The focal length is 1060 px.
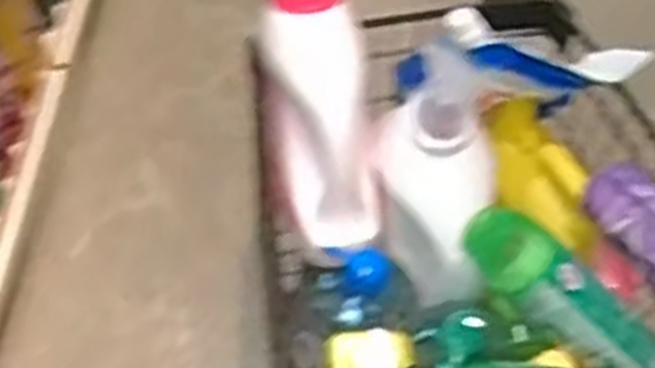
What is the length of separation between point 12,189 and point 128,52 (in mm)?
583

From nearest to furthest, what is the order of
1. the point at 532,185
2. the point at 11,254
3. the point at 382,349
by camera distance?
the point at 382,349
the point at 532,185
the point at 11,254

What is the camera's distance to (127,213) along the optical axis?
72.92 inches

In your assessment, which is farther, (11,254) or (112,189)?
(112,189)

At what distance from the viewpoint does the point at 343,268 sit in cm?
94.9

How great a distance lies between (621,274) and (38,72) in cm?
106.6

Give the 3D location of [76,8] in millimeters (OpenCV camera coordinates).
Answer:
(-434, -304, 1867)

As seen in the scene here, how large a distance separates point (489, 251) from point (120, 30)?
4.673 ft

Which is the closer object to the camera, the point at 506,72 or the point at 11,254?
the point at 506,72

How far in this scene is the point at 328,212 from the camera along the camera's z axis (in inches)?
37.36

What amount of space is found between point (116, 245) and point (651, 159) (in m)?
1.131

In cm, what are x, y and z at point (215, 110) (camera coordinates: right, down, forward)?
(-18.9, -12.4, 180.9)

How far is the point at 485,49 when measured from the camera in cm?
88.4

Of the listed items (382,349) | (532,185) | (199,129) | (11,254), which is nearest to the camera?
(382,349)

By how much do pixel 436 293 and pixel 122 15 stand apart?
1283 millimetres

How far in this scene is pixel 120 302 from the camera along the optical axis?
1.632m

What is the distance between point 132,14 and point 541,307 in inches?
56.69

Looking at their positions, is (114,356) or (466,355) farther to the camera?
(114,356)

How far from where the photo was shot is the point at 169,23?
2104 millimetres

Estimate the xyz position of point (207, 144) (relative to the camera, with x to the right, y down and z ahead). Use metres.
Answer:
(-0.206, -0.068, 1.839)

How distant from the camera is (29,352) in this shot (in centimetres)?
159.8

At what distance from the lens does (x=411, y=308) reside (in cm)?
98.9

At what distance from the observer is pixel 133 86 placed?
7.055ft
